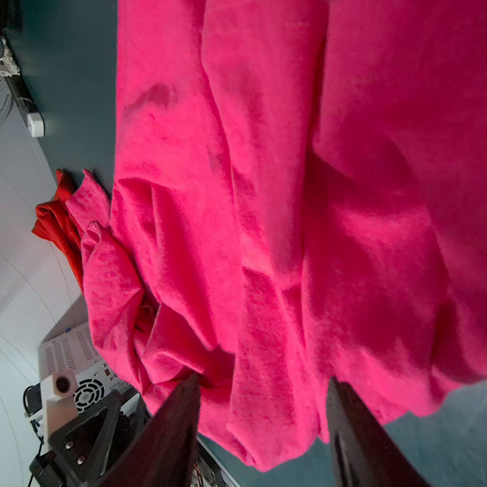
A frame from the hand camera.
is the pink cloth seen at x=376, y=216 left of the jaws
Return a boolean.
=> False
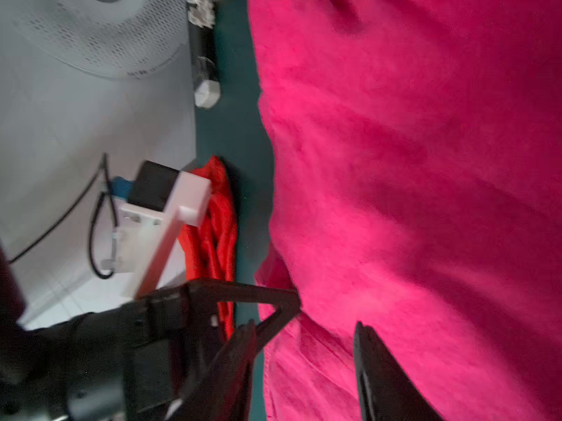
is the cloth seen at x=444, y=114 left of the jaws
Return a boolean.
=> False
